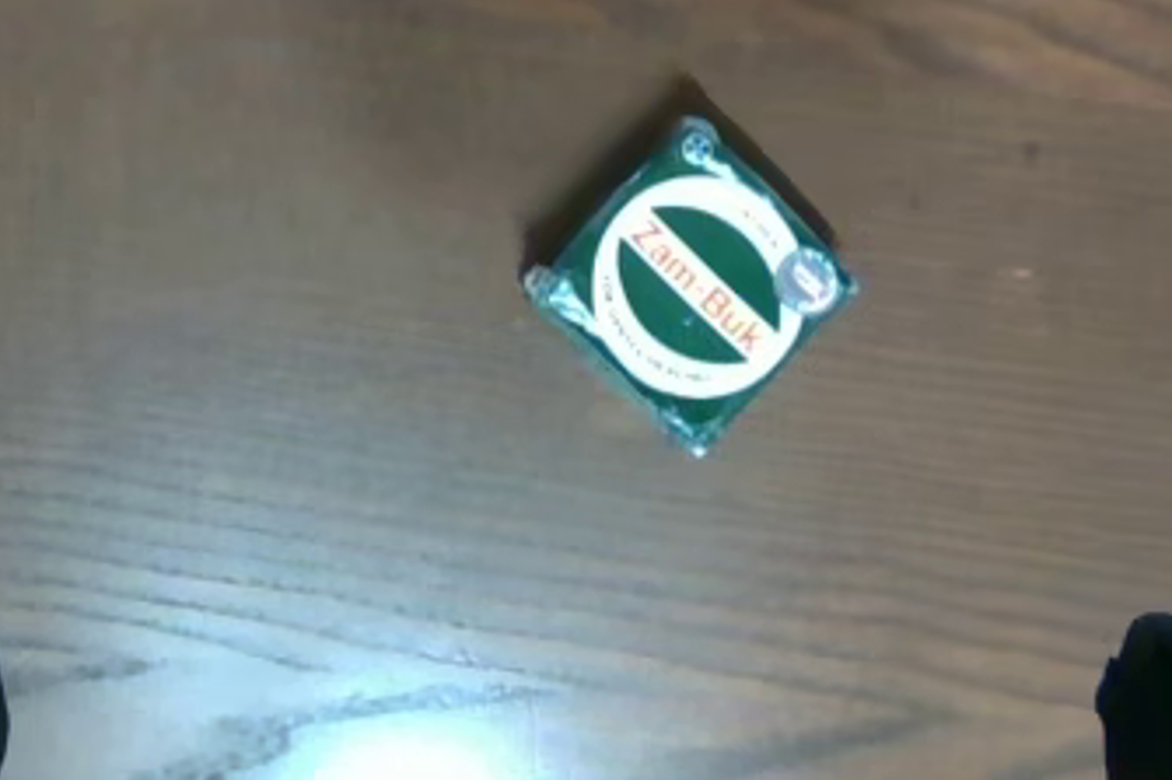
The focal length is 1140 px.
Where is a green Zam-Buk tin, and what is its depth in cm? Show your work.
Position in the image: (697, 281)
Edge pixels: (609, 370), (780, 199)
Apparent size = √((780 − 609)² + (370 − 199)²) = 242 px
Physical size ≈ 6.2 cm
Depth = focal length × physical size / apparent size = 1140 × 6.2 / 242 = 29.2 cm
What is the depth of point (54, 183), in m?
0.294
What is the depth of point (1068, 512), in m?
0.329
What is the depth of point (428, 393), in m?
0.306
